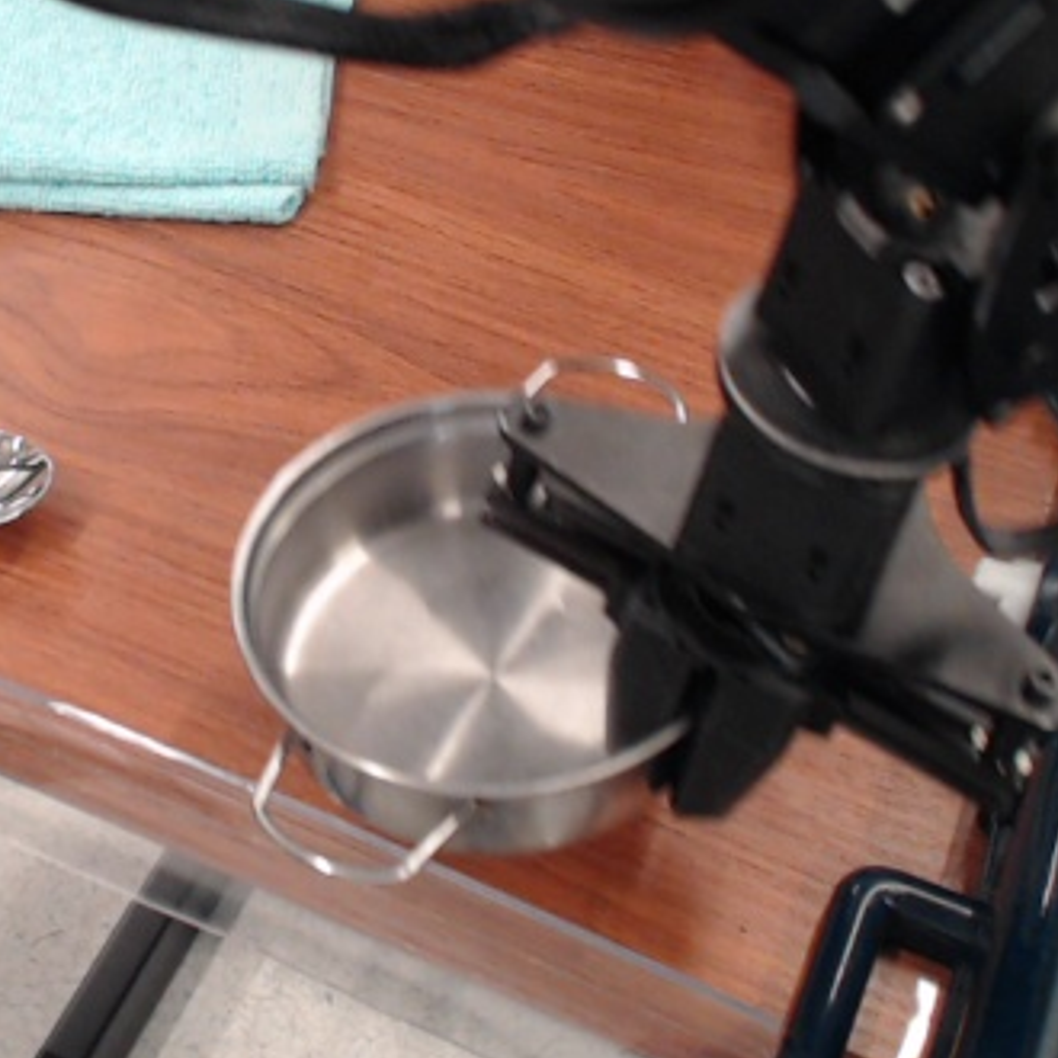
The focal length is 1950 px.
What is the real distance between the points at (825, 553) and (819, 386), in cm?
3.4
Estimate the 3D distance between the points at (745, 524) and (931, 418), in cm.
3.8
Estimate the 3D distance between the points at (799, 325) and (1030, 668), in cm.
7.7
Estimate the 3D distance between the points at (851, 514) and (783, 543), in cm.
1.5
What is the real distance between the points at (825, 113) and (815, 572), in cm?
7.6
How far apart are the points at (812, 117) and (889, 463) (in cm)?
5.1
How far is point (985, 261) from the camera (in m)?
0.261
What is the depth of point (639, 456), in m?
0.335
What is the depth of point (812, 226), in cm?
27.4
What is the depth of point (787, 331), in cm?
28.7
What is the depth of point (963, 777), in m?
0.330
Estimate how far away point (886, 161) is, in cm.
27.2
